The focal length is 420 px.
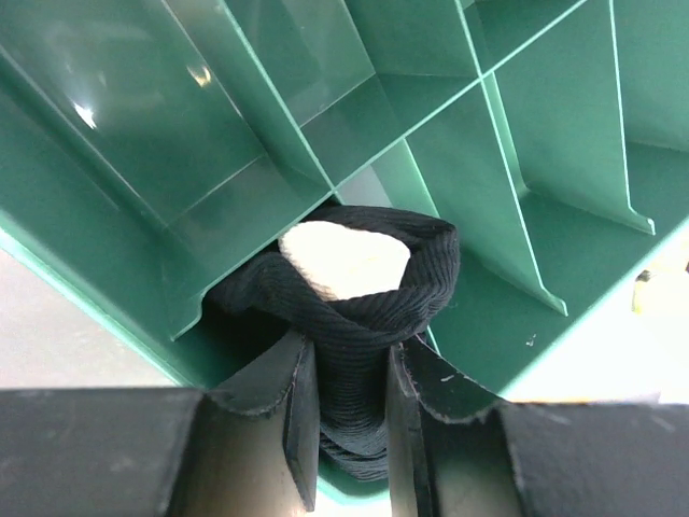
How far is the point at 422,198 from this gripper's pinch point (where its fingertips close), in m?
0.093

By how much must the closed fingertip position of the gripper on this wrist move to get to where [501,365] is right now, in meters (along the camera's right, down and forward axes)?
(0.065, 0.027, 0.034)

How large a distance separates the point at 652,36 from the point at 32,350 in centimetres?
30.5

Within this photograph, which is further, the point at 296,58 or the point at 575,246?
the point at 575,246

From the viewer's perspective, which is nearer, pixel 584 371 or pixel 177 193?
pixel 177 193

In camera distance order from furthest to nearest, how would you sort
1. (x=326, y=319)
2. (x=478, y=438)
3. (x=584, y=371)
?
(x=584, y=371)
(x=326, y=319)
(x=478, y=438)

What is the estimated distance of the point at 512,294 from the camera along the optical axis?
0.204 metres

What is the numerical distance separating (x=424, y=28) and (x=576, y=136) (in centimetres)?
9.8

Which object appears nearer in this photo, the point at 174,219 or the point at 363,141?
the point at 363,141

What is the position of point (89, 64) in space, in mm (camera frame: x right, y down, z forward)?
(-86, -65, 138)

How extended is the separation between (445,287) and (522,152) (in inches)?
5.75

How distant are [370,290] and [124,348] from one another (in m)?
0.126

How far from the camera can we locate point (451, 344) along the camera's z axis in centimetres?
20.1

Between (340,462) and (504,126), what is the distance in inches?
7.28

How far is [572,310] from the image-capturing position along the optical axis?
0.187 metres

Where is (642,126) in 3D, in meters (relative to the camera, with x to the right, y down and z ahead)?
(0.159, -0.072, 0.226)

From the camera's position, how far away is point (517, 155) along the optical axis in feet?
0.767

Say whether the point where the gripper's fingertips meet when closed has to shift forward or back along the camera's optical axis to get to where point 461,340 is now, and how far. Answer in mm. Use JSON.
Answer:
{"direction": "forward", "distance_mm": 50}

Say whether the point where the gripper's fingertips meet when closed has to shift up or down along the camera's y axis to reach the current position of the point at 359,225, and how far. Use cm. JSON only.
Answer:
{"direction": "up", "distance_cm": 3.0}

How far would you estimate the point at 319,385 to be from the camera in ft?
0.367

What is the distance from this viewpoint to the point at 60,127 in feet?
0.461

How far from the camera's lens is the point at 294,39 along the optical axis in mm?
163

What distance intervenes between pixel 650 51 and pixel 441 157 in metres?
0.119

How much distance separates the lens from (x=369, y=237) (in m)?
0.127

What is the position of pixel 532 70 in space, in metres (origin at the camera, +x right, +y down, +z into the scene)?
(0.084, -0.087, 0.191)

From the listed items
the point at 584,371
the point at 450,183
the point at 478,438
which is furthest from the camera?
the point at 584,371

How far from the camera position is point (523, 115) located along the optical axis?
212 millimetres
